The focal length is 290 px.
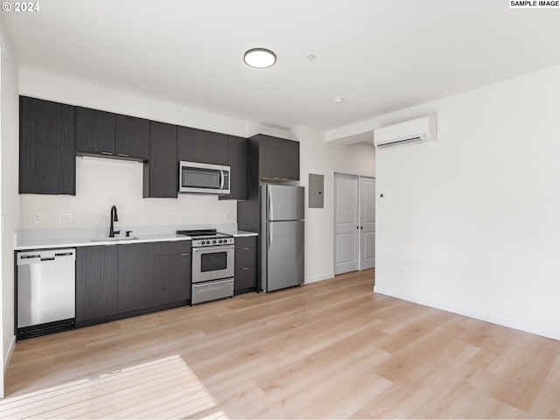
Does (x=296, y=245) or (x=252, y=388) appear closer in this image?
(x=252, y=388)

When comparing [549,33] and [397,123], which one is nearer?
[549,33]

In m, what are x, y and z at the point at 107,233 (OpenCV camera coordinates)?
(-2.18, 0.29, 3.70)

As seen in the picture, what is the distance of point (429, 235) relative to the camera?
3912 millimetres

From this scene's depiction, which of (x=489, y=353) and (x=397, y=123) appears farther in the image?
(x=397, y=123)

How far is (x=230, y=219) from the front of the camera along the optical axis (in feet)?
16.1

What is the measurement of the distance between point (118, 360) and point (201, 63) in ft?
9.24

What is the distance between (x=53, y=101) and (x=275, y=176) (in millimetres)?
2915

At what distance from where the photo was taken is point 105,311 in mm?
3244

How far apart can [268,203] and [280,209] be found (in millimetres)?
234

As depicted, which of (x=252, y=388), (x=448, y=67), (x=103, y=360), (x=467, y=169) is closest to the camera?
(x=252, y=388)

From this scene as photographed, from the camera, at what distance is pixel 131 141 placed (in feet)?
12.0

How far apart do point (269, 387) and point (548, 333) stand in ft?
9.41

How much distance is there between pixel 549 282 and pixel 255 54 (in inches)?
143

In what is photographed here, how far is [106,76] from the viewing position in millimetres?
3225

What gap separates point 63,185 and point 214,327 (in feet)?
7.43

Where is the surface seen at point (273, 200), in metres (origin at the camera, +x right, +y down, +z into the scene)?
(-0.10, -0.14, 4.52)

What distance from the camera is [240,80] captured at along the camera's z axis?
3264mm

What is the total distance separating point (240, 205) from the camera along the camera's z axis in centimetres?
492

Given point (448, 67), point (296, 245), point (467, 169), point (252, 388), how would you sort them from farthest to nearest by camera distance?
point (296, 245) → point (467, 169) → point (448, 67) → point (252, 388)

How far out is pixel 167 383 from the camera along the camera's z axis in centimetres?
215

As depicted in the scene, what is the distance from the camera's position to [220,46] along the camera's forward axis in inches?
102

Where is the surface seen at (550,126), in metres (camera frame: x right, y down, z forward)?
(2.71, -0.84, 2.94)
